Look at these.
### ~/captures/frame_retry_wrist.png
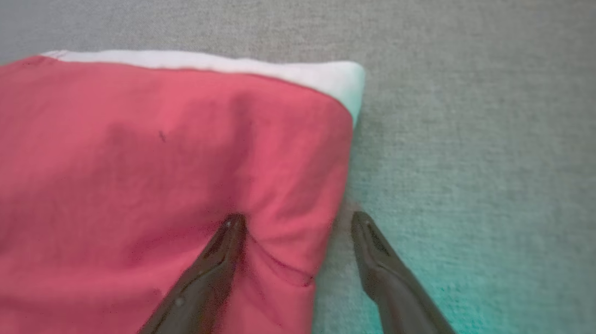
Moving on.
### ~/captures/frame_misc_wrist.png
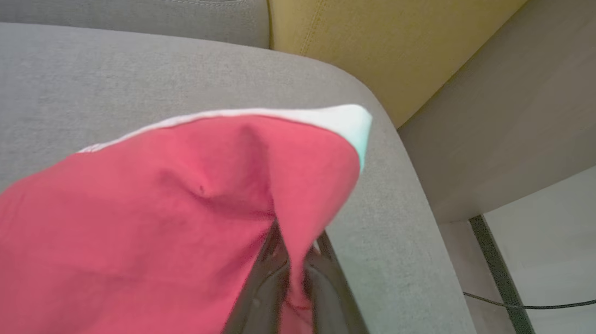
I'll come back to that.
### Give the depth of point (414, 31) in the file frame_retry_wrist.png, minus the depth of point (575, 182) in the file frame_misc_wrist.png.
-41.1 cm.

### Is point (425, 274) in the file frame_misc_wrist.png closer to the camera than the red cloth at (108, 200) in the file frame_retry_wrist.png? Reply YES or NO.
NO.

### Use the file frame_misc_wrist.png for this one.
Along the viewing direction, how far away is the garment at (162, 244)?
13.8 cm.

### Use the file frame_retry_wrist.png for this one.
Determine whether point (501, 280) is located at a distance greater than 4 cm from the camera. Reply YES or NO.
YES.

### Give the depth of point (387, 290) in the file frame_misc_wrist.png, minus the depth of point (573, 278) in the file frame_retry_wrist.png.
10.6 cm.

